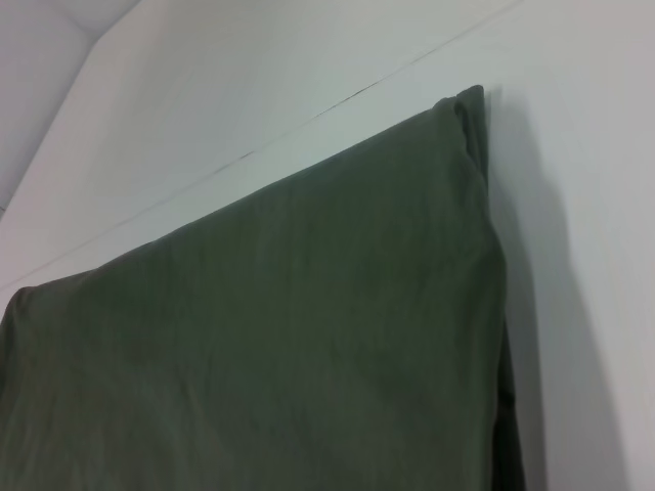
Does the shirt @ x=288, y=349 lie beyond 5.4 inches of the camera? Yes or no?
Answer: Yes.
Which has more distance from the camera: the point at x=179, y=209 or the white table @ x=573, y=153?
Answer: The point at x=179, y=209.
What distance is the point at x=204, y=167 from the camera at?
Answer: About 21.5 inches.
